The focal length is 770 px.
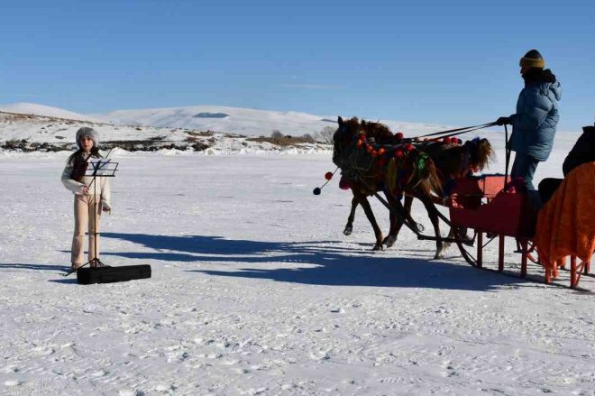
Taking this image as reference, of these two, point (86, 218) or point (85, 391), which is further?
point (86, 218)

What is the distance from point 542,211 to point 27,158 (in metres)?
35.2

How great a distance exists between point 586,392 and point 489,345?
0.99 meters

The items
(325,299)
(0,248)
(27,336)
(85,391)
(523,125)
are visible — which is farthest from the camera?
(0,248)

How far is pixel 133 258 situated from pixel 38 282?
185 centimetres

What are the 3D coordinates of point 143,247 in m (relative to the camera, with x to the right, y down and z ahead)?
(-1.96, 0.63, 9.78)

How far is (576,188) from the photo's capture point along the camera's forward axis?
6.35m

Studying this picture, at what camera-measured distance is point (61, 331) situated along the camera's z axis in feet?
17.2

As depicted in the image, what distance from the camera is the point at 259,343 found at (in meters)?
4.98

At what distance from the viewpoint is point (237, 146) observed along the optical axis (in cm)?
4967

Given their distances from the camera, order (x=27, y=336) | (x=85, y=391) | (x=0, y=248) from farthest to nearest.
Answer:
1. (x=0, y=248)
2. (x=27, y=336)
3. (x=85, y=391)

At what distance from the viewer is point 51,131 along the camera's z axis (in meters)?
55.5

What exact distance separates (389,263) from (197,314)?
127 inches

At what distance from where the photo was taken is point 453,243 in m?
9.77

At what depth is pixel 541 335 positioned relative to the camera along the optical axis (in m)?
5.26

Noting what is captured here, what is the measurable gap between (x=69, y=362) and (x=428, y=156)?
222 inches

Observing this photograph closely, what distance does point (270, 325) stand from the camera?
5.50 m

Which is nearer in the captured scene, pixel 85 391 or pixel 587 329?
pixel 85 391

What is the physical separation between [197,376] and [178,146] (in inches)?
1682

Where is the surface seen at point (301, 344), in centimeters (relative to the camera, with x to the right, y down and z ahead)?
(3, 94, 498)

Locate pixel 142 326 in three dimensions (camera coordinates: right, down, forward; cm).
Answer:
(-109, 91, 540)

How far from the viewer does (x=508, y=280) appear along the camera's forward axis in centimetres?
742

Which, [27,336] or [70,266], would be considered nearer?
[27,336]
